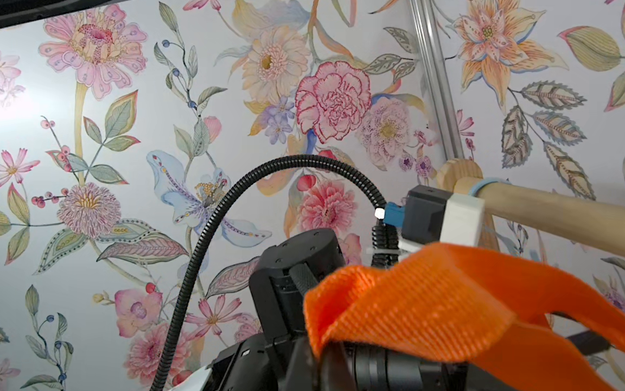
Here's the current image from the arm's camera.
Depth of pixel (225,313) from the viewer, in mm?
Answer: That's 741 mm.
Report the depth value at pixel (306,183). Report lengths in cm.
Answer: About 73.1 cm.
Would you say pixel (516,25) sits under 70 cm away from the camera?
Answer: Yes.
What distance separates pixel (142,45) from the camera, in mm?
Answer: 627 mm, roughly.
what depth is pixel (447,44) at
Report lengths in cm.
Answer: It's roughly 69.2 cm from the lens.
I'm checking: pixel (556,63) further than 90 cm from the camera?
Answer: No.
